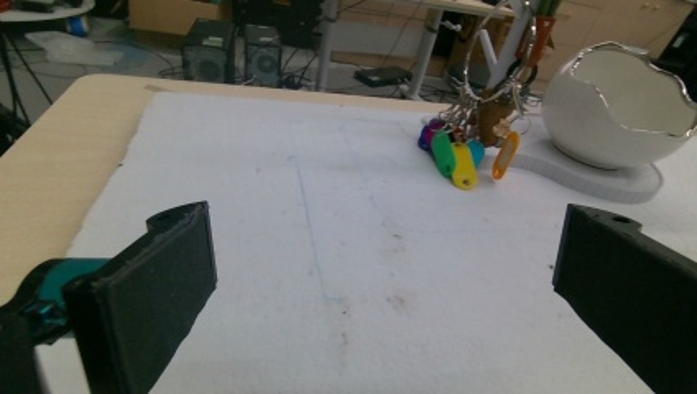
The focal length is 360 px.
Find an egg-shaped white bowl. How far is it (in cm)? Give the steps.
Location: (590, 91)
Edges: (570, 59), (659, 158)
Size in the image = √((659 - 570)² + (158 - 59)²) = 133 px
Actual size ≈ 12.5 cm
Depth = focal length × actual size / size in the image = 360 × 12.5 / 133 = 33.8 cm
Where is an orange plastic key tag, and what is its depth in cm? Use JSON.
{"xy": [507, 153], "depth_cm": 31.7}
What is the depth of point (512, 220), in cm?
28.8
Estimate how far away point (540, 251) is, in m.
0.263
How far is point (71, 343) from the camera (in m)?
0.151
